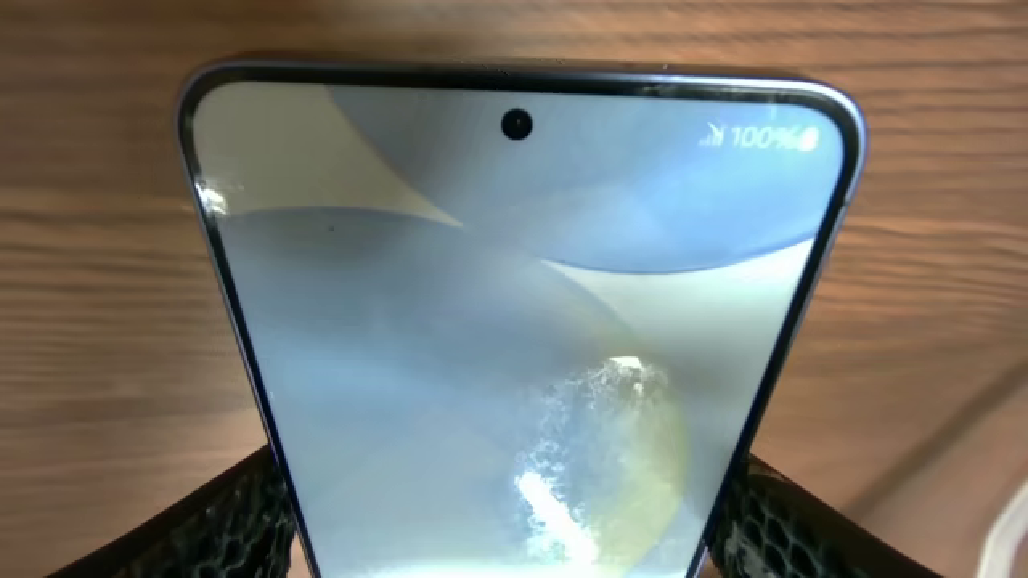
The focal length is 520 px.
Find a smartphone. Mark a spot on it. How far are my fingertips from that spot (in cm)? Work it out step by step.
Where the fingertips would meet: pixel (509, 475), depth ≈ 9.5 cm
Smartphone: pixel (519, 241), depth ≈ 6.4 cm
Ahead = object depth - fingertip depth = 6.4 - 9.5 = -3.1 cm
Right of the fingertips ≈ 0.2 cm
Down from the fingertips ≈ -4.0 cm
Straight-line distance = √(ahead² + right² + down²) = √((-3.1)² + 0.2² + (-4.0)²) = 5.1 cm
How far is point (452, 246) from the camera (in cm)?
6.5
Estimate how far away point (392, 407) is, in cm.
7.8
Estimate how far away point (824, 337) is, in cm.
26.1
